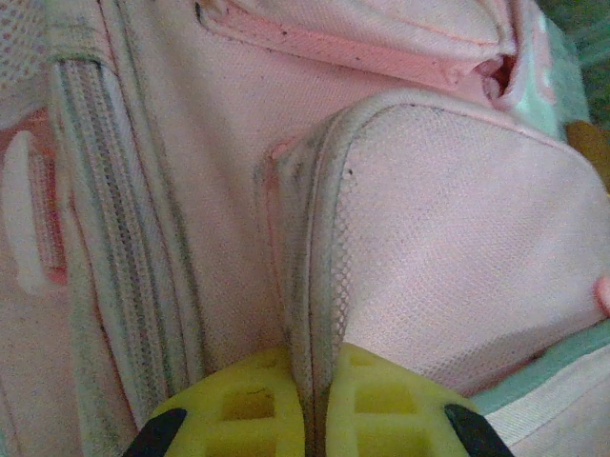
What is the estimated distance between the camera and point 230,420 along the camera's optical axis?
0.066m

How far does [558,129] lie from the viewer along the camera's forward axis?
48.8cm

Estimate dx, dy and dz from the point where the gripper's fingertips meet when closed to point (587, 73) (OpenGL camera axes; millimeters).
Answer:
(496, 312, -562)

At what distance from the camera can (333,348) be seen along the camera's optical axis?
0.239 feet

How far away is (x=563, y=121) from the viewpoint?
1.676 ft

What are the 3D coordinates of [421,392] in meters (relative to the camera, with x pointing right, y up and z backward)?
(0.021, -0.030, -0.067)

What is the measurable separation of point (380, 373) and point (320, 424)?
0.015 metres

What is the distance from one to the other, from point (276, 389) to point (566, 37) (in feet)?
2.455

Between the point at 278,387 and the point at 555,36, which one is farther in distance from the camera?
the point at 555,36

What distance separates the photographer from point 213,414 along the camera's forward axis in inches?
2.49

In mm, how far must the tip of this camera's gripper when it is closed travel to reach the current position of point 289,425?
36

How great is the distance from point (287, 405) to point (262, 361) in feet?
0.059

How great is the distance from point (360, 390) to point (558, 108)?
584 millimetres

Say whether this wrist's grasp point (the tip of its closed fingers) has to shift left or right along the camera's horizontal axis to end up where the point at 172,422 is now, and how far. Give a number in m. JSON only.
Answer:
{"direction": "left", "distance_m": 0.024}

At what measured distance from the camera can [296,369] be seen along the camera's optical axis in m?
0.075

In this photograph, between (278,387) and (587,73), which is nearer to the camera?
(278,387)

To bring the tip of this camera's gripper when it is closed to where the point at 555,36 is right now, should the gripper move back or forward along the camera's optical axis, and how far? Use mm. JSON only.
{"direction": "forward", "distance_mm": 459}

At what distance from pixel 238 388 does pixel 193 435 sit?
0.049 ft

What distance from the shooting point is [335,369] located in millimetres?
75

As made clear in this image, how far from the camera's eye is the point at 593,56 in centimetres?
64.6

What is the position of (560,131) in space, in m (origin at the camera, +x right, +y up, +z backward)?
(0.339, 0.131, -0.493)

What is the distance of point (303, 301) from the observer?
0.243 feet

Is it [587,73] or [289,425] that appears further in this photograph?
[587,73]

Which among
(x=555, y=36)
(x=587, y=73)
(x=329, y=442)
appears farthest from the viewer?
(x=587, y=73)

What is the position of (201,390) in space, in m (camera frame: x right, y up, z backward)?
(-0.020, -0.031, -0.070)

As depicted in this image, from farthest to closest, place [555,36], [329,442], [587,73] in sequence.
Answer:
[587,73] > [555,36] > [329,442]
